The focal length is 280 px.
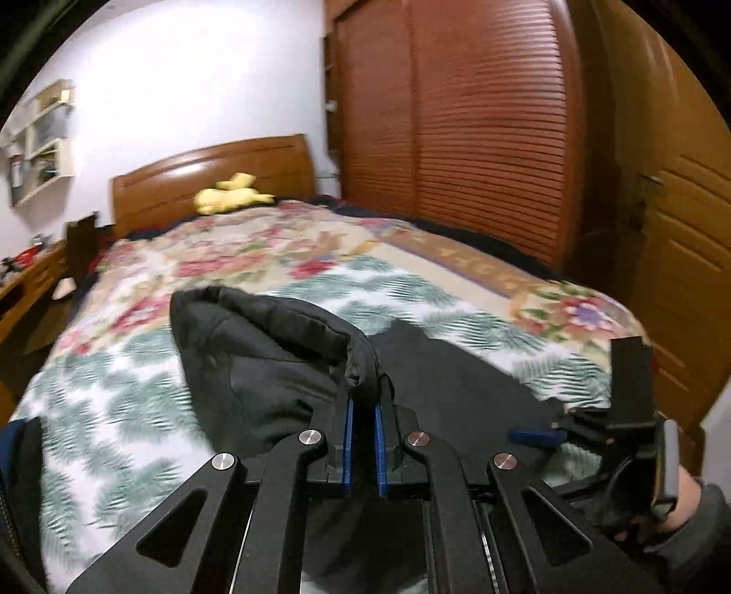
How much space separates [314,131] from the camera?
5.165ft

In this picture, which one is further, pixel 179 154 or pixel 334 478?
pixel 179 154

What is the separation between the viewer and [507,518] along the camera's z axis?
0.149 feet

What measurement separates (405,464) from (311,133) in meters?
1.921

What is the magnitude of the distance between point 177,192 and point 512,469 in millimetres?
1945

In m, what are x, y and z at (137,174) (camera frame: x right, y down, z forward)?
(-1.454, -0.832, 1.233)

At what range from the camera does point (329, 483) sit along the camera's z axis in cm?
6.5

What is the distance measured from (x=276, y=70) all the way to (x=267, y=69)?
6.4cm

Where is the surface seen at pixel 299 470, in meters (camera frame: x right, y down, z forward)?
(-0.018, 0.043, 0.065)

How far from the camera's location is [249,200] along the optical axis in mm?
1498

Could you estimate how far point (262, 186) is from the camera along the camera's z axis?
1600mm

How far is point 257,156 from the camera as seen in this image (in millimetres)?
1516

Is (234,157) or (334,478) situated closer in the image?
(334,478)

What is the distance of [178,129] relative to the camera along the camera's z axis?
124.5 cm

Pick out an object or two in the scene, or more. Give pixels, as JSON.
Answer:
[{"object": "slatted wooden wardrobe", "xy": [457, 114]}]

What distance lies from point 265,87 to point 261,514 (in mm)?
2006

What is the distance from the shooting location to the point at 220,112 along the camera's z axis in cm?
130.9
